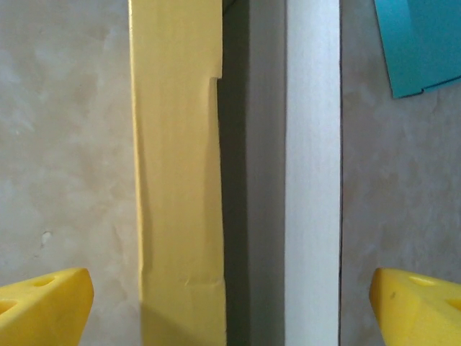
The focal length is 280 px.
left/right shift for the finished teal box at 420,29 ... Right by 7.0 inches
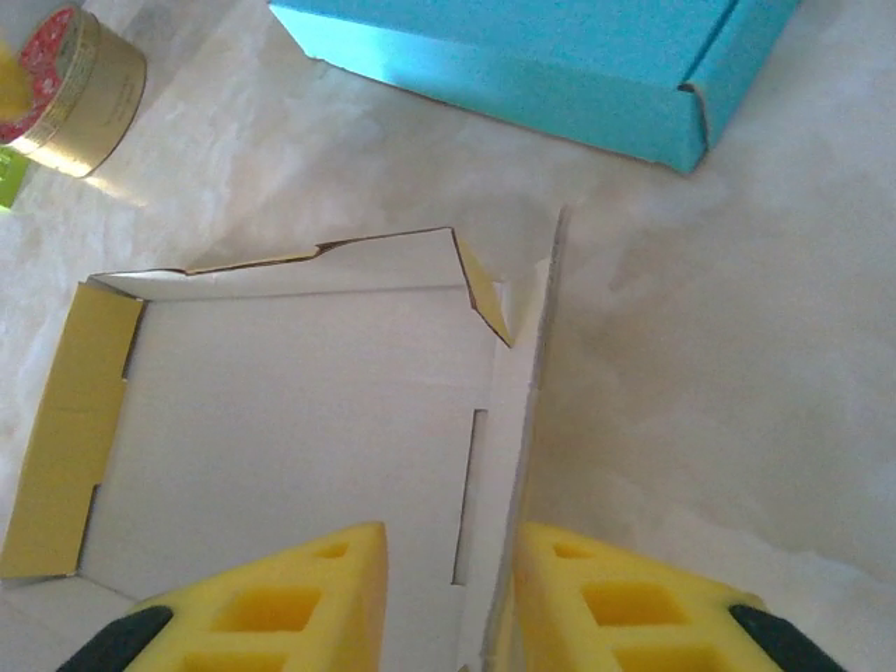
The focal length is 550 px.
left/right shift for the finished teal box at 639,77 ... Right by 1.9 inches
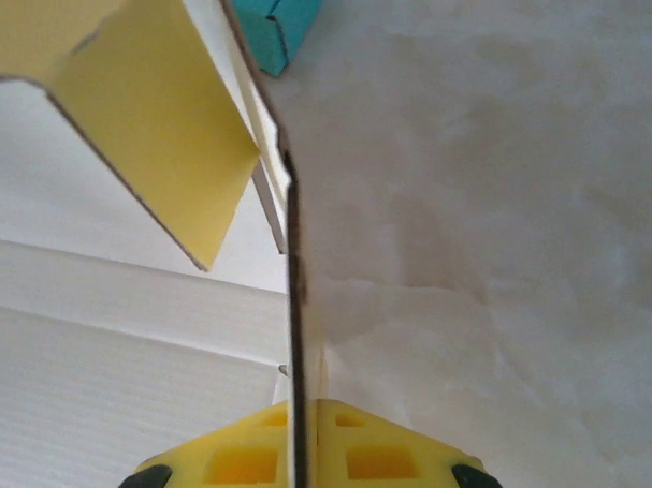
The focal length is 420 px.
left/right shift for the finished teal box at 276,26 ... Left by 0.5 inches
